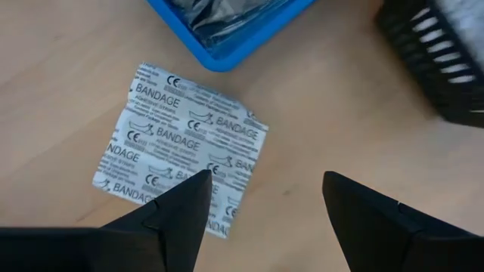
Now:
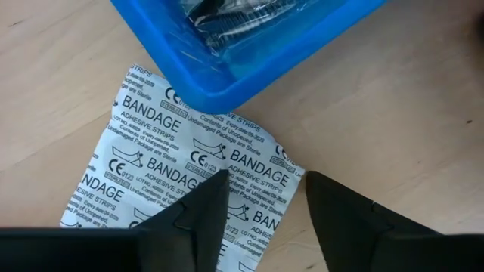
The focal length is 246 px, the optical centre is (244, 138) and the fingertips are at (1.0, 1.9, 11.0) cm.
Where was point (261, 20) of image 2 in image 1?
[237, 25]
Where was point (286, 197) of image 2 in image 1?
[257, 147]
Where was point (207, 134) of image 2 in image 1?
[199, 107]
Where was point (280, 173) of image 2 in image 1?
[251, 130]
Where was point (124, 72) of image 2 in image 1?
[136, 68]
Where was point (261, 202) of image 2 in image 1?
[240, 153]
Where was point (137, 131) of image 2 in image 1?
[147, 109]
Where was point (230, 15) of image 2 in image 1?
[215, 23]
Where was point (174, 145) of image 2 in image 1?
[175, 117]
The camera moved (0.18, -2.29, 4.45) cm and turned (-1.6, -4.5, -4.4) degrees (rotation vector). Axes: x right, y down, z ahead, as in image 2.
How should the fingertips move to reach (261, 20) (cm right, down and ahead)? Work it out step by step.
Same point in image 1: (237, 25)
Lens distortion: small
With the camera's turn undone = (237, 25) rotated by (1.6, 4.5, 4.4) degrees = (265, 17)
Disparity in x = 265 - 261 = 4 px, too small to triangulate
Depth by eye ≈ 10.0 cm
Right of the camera = (x - centre x) * depth / focal length = (261 - 244) * 10.0 / 246 = 0.7 cm
Down from the camera = (y - centre y) * depth / focal length = (20 - 138) * 10.0 / 246 = -4.8 cm
Offset = (right, down, depth) - fingertips = (0.7, -4.8, 10.0) - (1.0, 1.9, 11.0) = (-0.3, -6.7, -1.0) cm
Is that point where the fingertips would close? no
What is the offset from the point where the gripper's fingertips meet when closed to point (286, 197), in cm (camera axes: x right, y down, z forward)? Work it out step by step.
Same point in image 1: (257, 147)
Lens distortion: small
With the camera's turn undone = (257, 147) rotated by (1.6, 4.5, 4.4) degrees = (276, 142)
Disparity in y = 142 - 197 = -55 px
Pixels from centre = 142 - 138 = 4 px
Depth = (focal length * move down - pixels from centre * move ahead) / disparity = (246 * (-2.29) - 4 * 4.45) / (-55) = (-563.34 - 17.8) / (-55) = -581.14 / (-55) = 10.6 cm
Right of the camera = (x - centre x) * depth / focal length = (286 - 244) * 10.6 / 246 = 1.8 cm
Down from the camera = (y - centre y) * depth / focal length = (197 - 138) * 10.6 / 246 = 2.5 cm
Offset = (right, down, depth) - fingertips = (1.8, 2.5, 10.6) - (1.0, 1.9, 11.0) = (0.8, 0.6, -0.4) cm
Is that point where the fingertips would close? yes
